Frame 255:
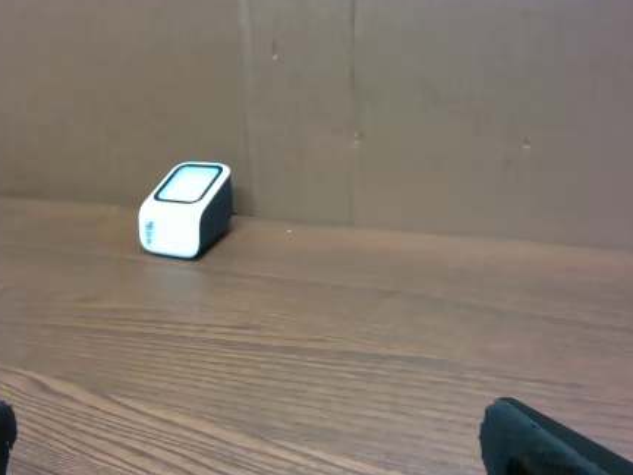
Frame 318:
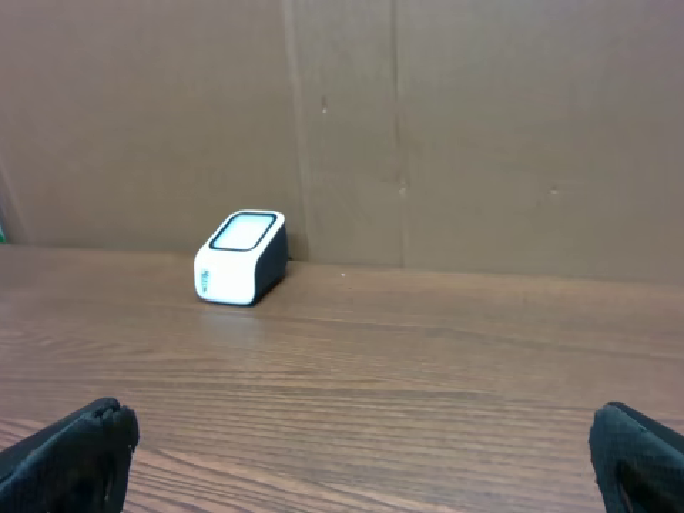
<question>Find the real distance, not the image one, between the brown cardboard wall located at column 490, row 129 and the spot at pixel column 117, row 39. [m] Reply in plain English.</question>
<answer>Just about 0.564 m.</answer>
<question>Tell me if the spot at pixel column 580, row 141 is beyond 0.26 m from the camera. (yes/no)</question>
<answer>yes</answer>
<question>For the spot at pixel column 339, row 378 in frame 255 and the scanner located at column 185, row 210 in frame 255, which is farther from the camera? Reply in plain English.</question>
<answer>The scanner located at column 185, row 210 in frame 255 is further.</answer>
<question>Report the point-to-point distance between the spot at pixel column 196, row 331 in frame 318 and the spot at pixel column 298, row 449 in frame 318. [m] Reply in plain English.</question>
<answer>Somewhere around 0.238 m.</answer>
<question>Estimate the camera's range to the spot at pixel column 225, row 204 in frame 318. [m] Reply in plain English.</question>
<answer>The spot at pixel column 225, row 204 in frame 318 sits about 0.741 m away.</answer>
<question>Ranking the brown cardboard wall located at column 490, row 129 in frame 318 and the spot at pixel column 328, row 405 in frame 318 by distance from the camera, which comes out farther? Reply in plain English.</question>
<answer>It's the brown cardboard wall located at column 490, row 129 in frame 318.</answer>
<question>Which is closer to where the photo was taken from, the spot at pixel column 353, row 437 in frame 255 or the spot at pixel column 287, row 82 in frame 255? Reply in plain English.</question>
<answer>The spot at pixel column 353, row 437 in frame 255 is closer to the camera.</answer>
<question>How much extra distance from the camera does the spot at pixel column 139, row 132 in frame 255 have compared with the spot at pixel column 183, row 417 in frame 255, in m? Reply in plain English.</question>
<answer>Approximately 0.375 m.</answer>
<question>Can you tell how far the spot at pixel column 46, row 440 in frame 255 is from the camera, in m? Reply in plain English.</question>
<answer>0.316 m.</answer>
